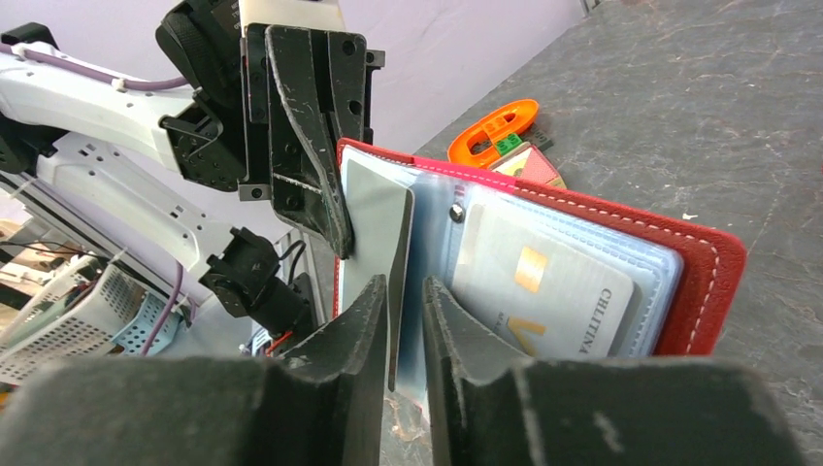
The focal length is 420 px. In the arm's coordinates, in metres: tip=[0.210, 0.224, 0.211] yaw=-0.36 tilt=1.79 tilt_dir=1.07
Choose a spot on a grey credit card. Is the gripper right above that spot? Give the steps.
Grey credit card: at (376, 219)
Going straight down, the gripper lands at: (408, 285)
Error right in the picture ~ -0.005 m
Error up in the picture ~ 0.026 m
Picture right, in the arm's axes = (cos(yaw), sin(yaw)) = (cos(-0.36), sin(-0.36)) = (0.936, -0.352)
Picture up, in the arm's axes = (-sin(yaw), cos(yaw)) = (0.352, 0.936)
Move = error right * picture right + error up * picture up = -0.005 * (0.936, -0.352) + 0.026 * (0.352, 0.936) = (0.004, 0.026) m
Target = tip + move = (0.210, 0.224) + (0.004, 0.026) = (0.214, 0.250) m
Distance to move = sqrt(0.004**2 + 0.026**2) = 0.026 m
Lined up (within 0.02 m)? 0.026 >= 0.02, so no
